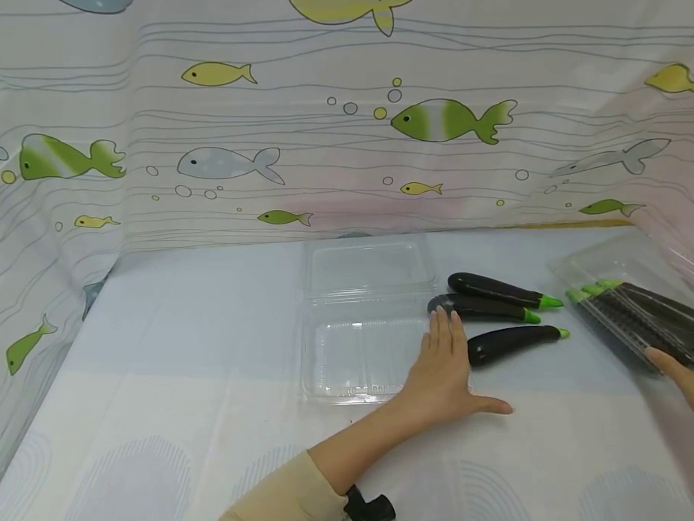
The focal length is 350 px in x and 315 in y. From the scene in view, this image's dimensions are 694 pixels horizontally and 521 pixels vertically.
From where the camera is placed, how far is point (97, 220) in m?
0.554

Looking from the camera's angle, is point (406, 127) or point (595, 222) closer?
point (406, 127)

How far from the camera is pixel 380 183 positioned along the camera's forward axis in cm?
59.0

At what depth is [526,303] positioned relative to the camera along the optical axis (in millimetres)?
544

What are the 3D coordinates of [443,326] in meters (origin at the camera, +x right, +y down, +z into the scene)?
(0.129, 0.098, 0.477)

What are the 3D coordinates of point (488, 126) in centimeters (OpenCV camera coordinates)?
(20.7, -21.7, 52.4)

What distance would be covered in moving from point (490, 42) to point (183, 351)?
627mm

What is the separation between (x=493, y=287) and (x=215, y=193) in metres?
0.491

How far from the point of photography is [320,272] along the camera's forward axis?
0.628 m

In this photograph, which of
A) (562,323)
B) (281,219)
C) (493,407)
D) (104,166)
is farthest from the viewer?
(281,219)

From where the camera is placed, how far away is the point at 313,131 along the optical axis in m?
0.516

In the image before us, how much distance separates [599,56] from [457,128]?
0.587 ft

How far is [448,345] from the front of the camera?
453 millimetres

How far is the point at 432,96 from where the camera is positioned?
0.482 m

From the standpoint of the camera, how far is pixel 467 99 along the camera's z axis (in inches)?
19.27

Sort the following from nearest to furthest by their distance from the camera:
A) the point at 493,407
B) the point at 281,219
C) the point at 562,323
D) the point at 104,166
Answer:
the point at 493,407 < the point at 104,166 < the point at 562,323 < the point at 281,219

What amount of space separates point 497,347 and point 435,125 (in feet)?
1.190

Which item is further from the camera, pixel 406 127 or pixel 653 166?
pixel 653 166

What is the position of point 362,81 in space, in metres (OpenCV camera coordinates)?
(0.019, -0.259, 0.460)

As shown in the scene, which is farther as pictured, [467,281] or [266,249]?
[266,249]

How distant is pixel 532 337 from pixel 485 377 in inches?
3.91

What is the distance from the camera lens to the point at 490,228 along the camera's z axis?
0.687 m

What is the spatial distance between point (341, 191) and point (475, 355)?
35.4cm
